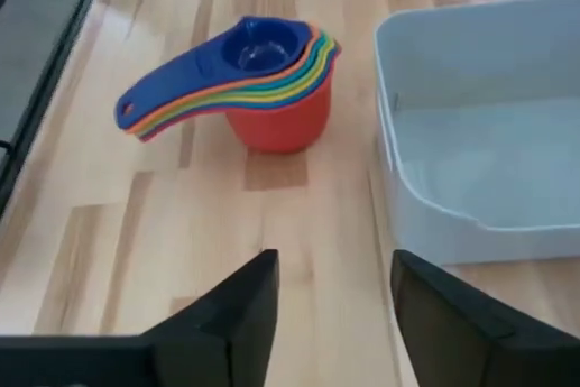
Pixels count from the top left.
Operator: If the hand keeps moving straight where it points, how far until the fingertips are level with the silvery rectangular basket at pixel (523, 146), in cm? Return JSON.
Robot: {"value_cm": 16.2}
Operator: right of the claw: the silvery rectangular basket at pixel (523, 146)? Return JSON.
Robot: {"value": true}
